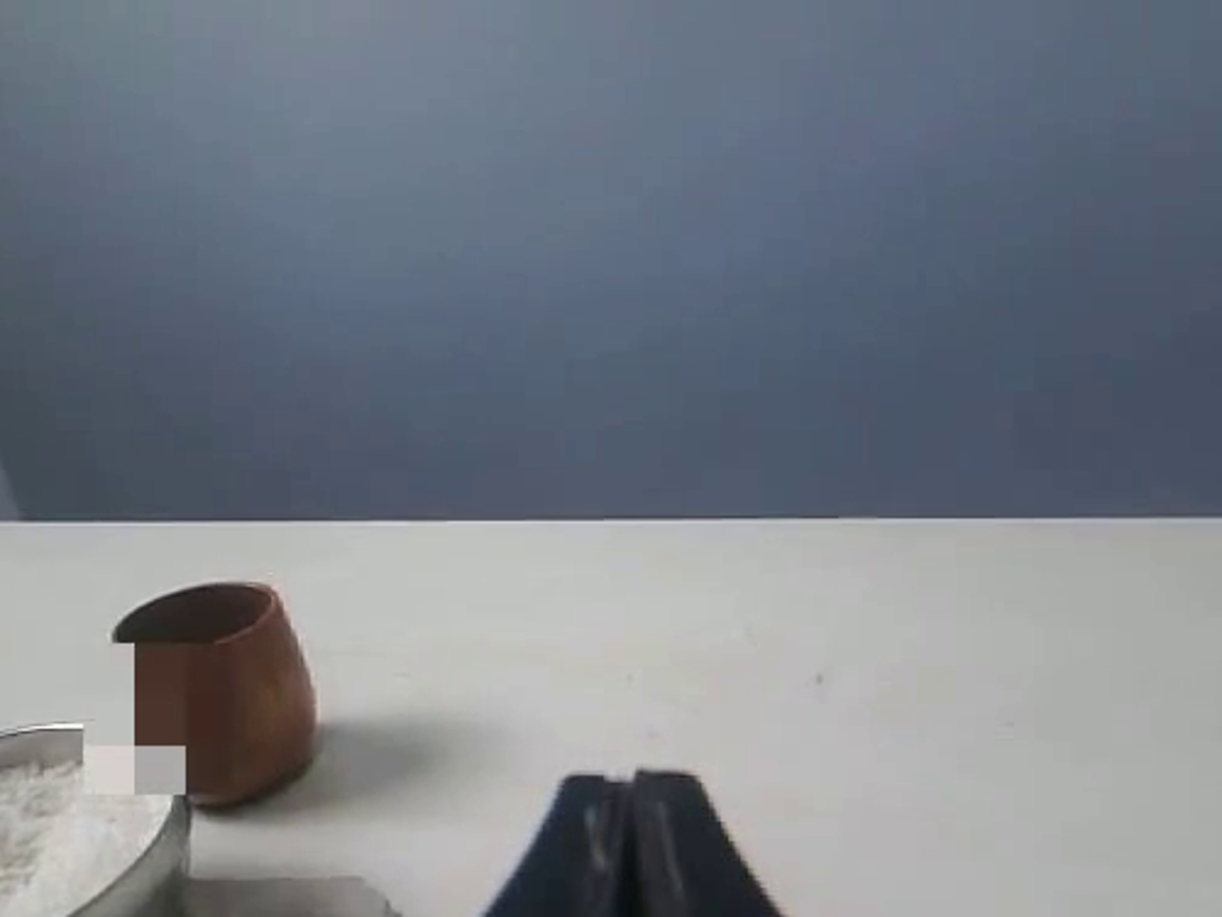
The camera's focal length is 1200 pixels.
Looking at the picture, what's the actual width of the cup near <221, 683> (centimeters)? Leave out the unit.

6.8

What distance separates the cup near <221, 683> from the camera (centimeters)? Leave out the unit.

47.5

